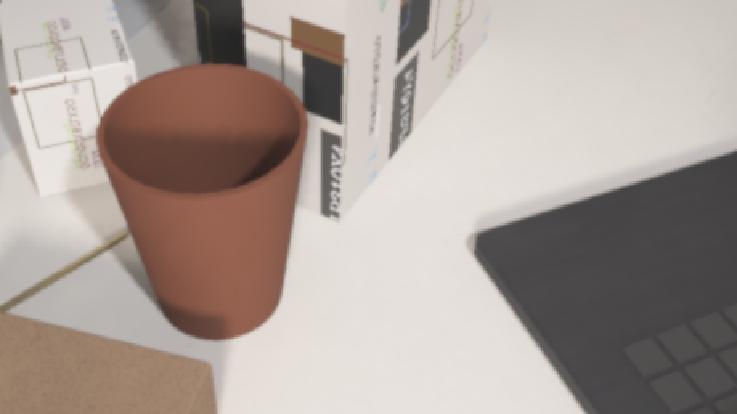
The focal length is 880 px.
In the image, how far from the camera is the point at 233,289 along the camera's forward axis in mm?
379

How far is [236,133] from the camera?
40.5cm

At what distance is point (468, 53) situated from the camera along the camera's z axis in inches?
22.16

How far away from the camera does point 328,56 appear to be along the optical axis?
393mm

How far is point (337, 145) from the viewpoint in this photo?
42.7 centimetres

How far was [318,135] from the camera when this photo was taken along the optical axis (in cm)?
42.9

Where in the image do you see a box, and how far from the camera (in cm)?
(61, 60), 42.8 cm

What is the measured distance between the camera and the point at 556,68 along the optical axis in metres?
0.571
